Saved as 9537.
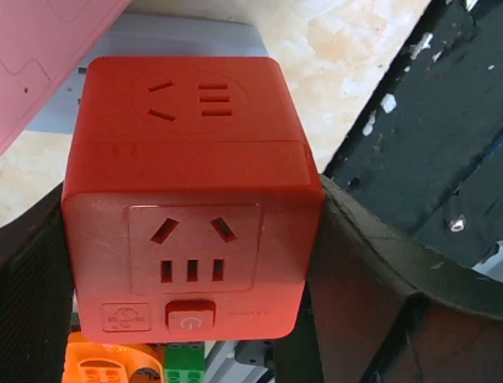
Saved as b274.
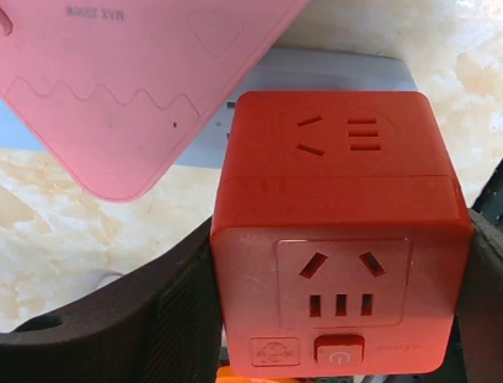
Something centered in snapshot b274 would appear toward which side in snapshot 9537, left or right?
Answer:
left
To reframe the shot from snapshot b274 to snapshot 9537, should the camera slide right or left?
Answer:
right
